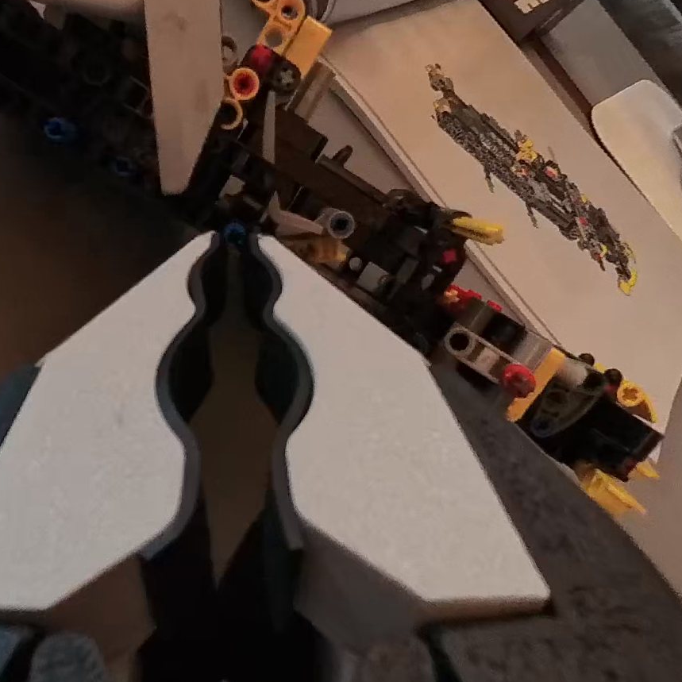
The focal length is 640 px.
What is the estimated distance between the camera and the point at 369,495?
0.256 feet

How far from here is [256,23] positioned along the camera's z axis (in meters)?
0.29

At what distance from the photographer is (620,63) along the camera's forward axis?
1.791 ft

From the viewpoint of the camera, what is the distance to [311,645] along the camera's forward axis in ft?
0.60

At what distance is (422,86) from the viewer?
13.44 inches

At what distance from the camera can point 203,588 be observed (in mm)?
172

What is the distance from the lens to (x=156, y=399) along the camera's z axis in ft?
0.28

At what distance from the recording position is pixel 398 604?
0.222ft
